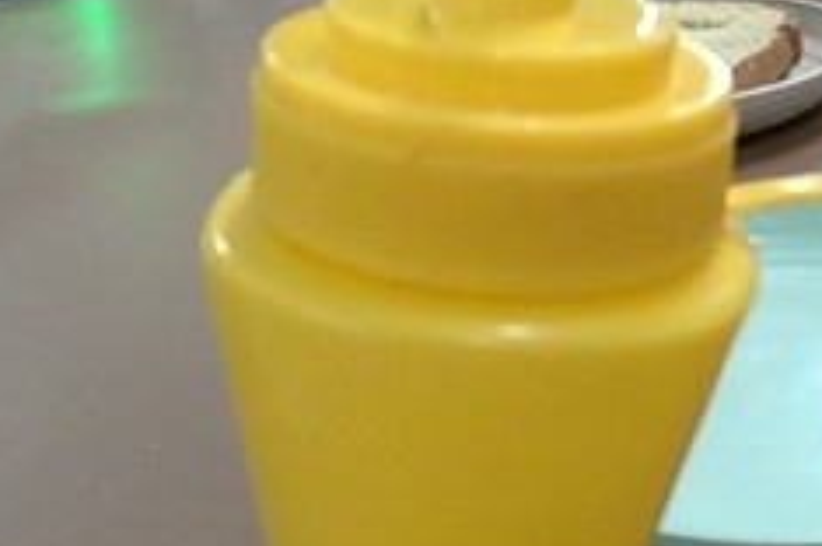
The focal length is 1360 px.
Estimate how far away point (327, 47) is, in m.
0.090
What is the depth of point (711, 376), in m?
0.095
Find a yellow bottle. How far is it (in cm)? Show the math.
Location: (480, 271)
Opposite edges: (217, 320), (671, 472)
Size in pixels = √((671 − 217)² + (472 − 320)²) = 479 px
Physical size ≈ 3.3 cm
Distance = focal length × physical size ÷ size in pixels = 1360 × 3.3 ÷ 479 = 9.4 cm
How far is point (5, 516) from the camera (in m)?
0.364
